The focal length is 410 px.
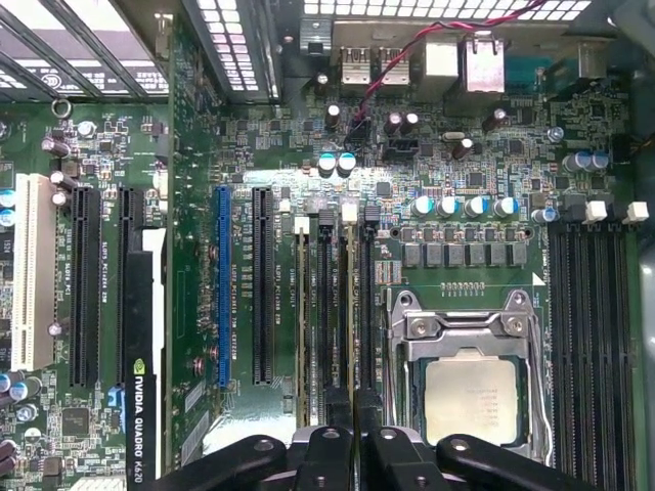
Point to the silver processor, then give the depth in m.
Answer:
(471, 400), 0.186 m

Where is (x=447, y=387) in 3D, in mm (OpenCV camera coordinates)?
(56, 63, 187)

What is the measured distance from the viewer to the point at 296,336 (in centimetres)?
18.8

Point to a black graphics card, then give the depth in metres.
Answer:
(144, 410), 0.120 metres

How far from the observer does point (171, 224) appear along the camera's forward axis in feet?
0.402

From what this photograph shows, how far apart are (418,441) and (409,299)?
89mm

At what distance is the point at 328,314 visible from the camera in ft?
0.627

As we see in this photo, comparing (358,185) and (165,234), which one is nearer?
(165,234)

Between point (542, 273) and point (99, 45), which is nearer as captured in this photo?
point (99, 45)

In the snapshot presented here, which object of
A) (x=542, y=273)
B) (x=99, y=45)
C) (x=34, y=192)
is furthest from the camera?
(x=542, y=273)

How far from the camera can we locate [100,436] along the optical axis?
0.607 ft

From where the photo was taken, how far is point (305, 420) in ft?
0.613

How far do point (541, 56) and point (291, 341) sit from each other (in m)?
0.178

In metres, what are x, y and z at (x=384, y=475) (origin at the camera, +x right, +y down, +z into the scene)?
(0.014, 0.053, 0.095)

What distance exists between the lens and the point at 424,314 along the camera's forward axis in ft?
0.625

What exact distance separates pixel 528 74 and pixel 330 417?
18.4 cm

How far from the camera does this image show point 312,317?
19.1 centimetres

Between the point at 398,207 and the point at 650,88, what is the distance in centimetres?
13.4

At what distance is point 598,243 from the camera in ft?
0.641
